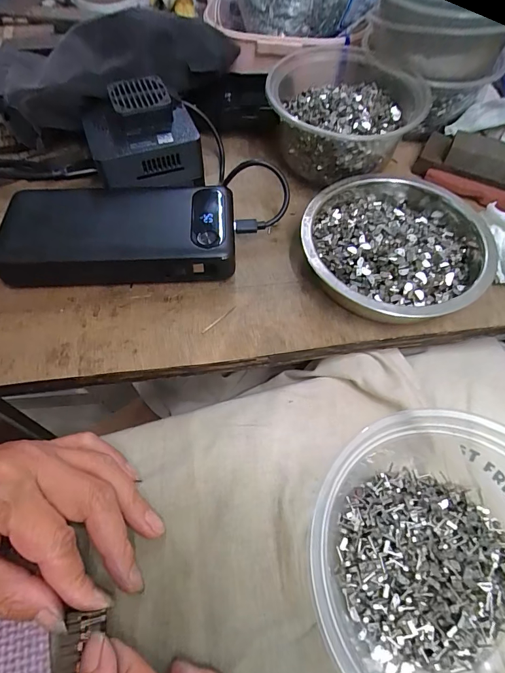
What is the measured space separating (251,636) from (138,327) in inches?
7.03

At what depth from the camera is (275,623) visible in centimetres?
19.0

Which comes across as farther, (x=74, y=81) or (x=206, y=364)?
(x=74, y=81)

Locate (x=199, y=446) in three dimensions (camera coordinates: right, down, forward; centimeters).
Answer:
(-3.3, 6.8, 23.7)

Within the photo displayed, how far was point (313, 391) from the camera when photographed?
0.869 ft

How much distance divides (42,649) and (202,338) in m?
0.176

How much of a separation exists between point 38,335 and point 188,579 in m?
0.169

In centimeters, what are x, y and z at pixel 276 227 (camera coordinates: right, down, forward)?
(1.8, -8.1, 28.9)

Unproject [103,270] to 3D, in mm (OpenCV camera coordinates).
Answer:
(-96, -42, 249)

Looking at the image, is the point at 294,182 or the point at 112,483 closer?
the point at 112,483

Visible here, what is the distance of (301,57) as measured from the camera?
12.04 inches

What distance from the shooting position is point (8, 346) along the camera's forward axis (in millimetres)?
240

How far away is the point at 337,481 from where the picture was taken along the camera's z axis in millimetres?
184

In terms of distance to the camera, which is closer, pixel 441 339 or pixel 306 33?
pixel 441 339

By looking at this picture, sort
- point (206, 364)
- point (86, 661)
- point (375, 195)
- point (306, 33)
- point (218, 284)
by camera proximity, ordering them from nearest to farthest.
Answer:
point (86, 661)
point (206, 364)
point (218, 284)
point (375, 195)
point (306, 33)

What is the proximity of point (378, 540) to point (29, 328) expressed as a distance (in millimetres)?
241

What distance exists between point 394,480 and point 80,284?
233mm

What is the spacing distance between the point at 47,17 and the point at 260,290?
1.382 ft

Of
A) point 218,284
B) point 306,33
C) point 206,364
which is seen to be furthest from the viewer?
point 306,33

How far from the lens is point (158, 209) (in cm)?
26.8

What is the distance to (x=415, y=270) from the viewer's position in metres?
0.236

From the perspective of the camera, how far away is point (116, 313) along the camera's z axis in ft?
0.830

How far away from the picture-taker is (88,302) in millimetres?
256
